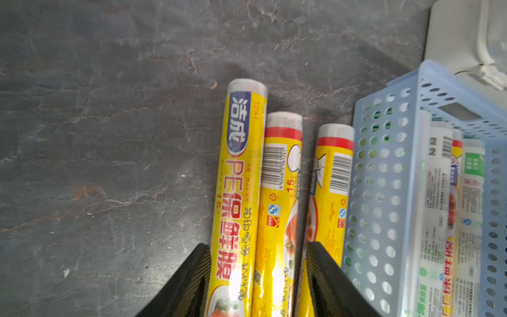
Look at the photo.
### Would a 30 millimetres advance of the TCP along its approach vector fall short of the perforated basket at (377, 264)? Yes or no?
Yes

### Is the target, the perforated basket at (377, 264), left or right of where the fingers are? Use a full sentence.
The perforated basket at (377, 264) is positioned to the gripper's right.

